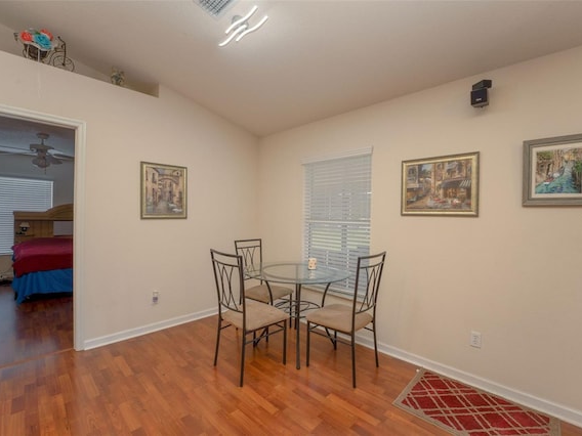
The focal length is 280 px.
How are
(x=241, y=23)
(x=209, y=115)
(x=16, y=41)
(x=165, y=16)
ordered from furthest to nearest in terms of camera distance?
(x=209, y=115) > (x=16, y=41) > (x=165, y=16) > (x=241, y=23)

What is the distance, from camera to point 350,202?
10.1 ft

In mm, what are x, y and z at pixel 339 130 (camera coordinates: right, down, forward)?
(540, -972, 3116)

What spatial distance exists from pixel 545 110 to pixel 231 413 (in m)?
2.93

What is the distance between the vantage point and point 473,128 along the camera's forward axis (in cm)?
220

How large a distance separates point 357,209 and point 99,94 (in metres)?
2.81

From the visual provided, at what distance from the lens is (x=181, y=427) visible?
173cm

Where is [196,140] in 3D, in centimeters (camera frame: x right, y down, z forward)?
(-117, -95, 347)

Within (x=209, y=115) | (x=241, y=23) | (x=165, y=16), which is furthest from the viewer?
(x=209, y=115)

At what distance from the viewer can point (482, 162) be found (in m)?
2.16

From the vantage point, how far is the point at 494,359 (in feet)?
6.90

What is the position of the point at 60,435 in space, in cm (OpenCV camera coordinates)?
(-134, 127, 165)

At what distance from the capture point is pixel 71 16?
2.29 metres

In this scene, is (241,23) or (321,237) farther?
(321,237)

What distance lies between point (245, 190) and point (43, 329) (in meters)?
2.80

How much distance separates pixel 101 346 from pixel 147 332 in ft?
1.41

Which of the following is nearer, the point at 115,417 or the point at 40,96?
the point at 115,417

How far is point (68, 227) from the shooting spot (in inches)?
243

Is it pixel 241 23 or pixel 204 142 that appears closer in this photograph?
pixel 241 23

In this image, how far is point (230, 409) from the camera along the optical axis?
1895 mm

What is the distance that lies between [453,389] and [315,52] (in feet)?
9.28

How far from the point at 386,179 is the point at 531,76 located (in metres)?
1.24

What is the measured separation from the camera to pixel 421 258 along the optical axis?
98.2 inches
